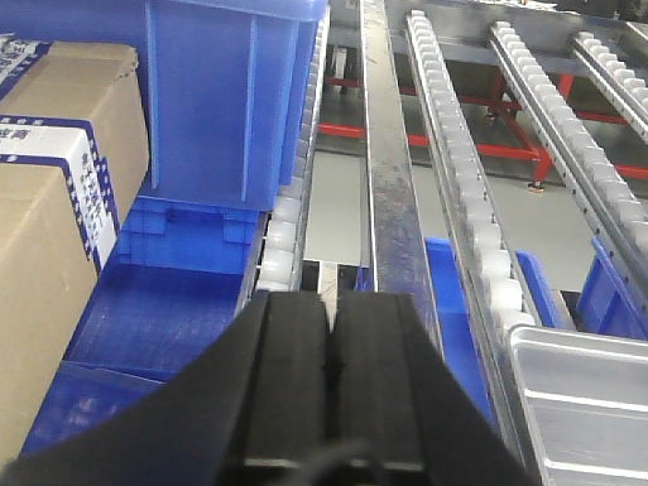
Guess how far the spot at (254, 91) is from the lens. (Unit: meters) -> Around 0.395 m.
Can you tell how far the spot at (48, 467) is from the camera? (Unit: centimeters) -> Around 6.2 cm.
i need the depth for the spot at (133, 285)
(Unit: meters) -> Around 1.030 m.
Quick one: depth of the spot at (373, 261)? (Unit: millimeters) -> Around 427 mm.
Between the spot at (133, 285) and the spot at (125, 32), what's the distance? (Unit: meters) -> Around 0.718 m.
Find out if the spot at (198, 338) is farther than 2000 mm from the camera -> Nope.
